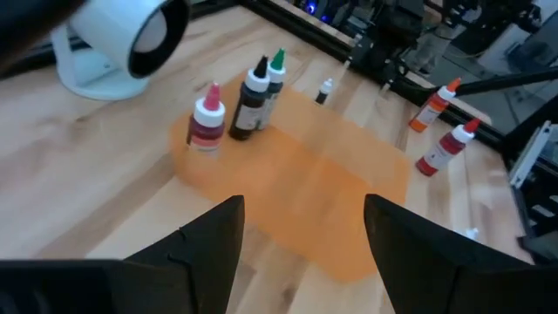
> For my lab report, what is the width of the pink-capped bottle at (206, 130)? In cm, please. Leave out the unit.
2.9
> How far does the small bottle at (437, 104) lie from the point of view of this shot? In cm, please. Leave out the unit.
54.1
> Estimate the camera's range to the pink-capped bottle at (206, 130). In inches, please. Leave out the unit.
10.4
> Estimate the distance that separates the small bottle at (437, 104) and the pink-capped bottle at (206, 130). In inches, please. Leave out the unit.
18.5
